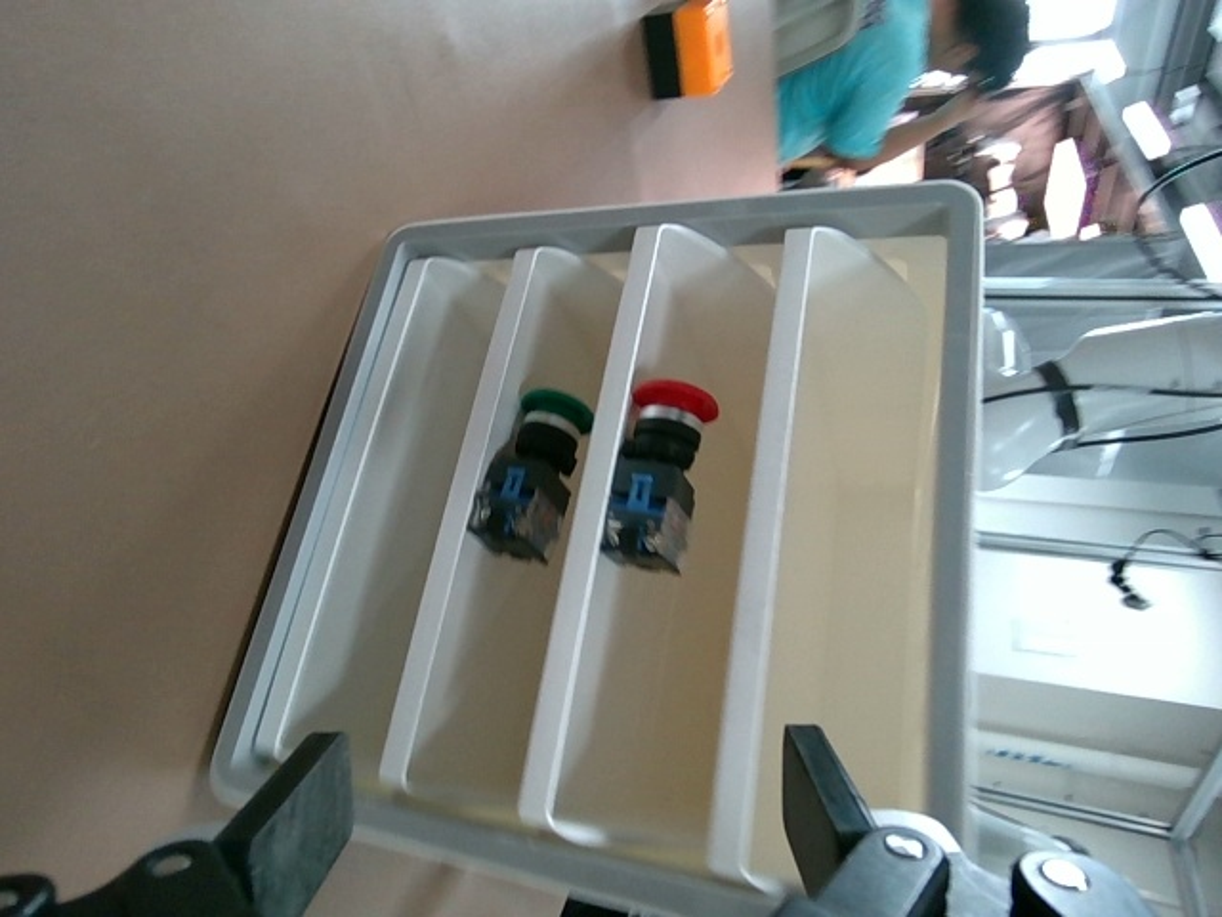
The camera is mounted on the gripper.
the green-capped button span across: 3.5 centimeters
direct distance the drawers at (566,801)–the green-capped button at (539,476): 13.5 centimeters
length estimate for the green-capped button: 8.0 centimeters
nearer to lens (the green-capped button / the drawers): The drawers
